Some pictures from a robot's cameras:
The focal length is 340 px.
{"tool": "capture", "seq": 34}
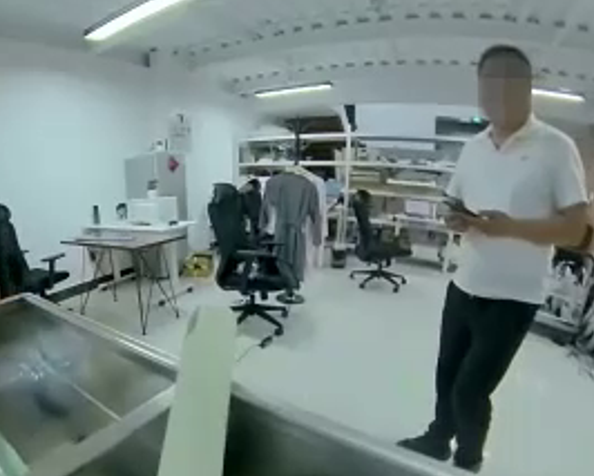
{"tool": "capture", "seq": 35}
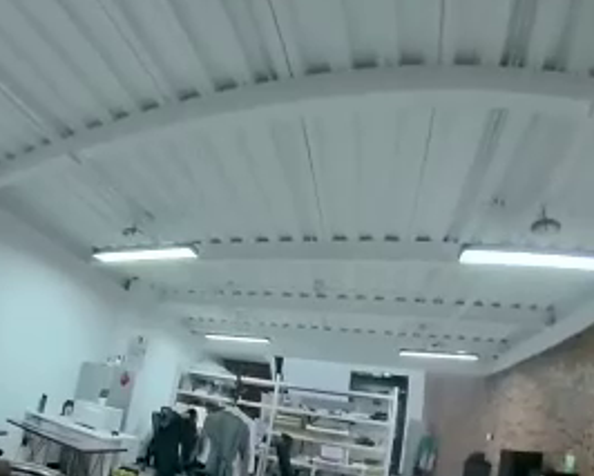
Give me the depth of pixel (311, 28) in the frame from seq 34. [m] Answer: 3.74 m
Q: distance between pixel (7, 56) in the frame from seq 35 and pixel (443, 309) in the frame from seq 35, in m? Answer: 4.65 m
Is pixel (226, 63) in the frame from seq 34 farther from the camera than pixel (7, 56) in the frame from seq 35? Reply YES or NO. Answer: YES
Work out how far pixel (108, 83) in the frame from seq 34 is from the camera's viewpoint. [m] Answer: 3.38 m
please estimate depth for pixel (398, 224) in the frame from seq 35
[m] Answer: 2.98 m
